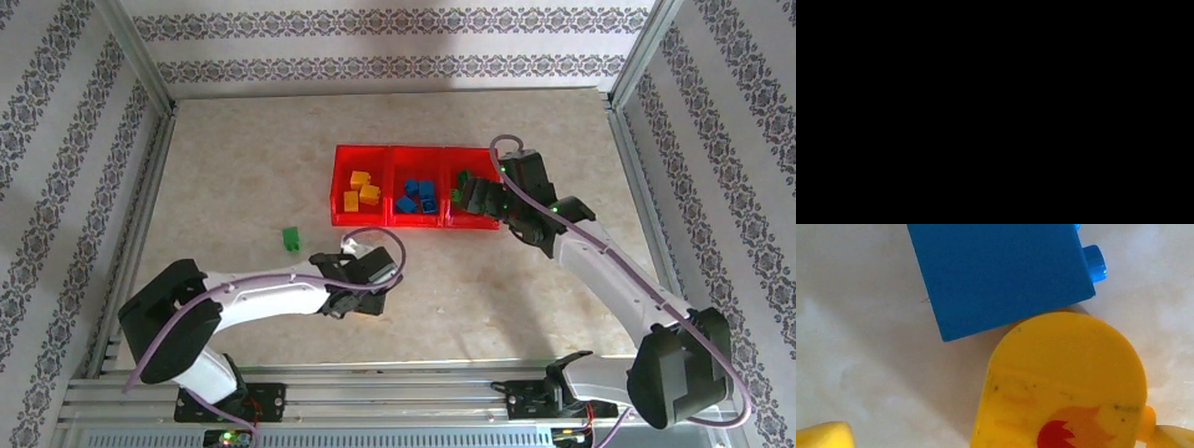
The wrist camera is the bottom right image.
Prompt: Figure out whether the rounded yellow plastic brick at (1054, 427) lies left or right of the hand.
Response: right

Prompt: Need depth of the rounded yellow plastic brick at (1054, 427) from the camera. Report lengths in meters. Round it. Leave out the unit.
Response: 0.09

